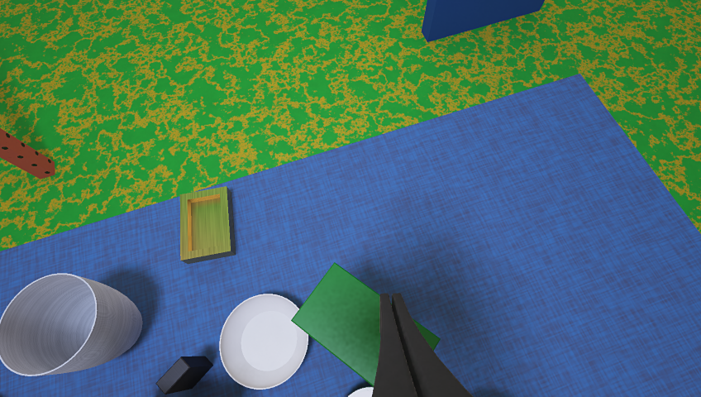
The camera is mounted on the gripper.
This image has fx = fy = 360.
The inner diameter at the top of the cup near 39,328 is 8.4 cm.
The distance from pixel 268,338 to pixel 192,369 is 8.1 cm.
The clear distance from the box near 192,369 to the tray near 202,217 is 10.7 cm.
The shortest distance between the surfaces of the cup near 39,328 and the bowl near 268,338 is 9.1 cm.
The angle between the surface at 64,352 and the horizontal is 80 deg.
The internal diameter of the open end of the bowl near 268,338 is 9.0 cm.
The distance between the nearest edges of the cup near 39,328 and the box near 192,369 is 5.8 cm.
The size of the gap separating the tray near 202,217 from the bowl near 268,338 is 6.4 cm.
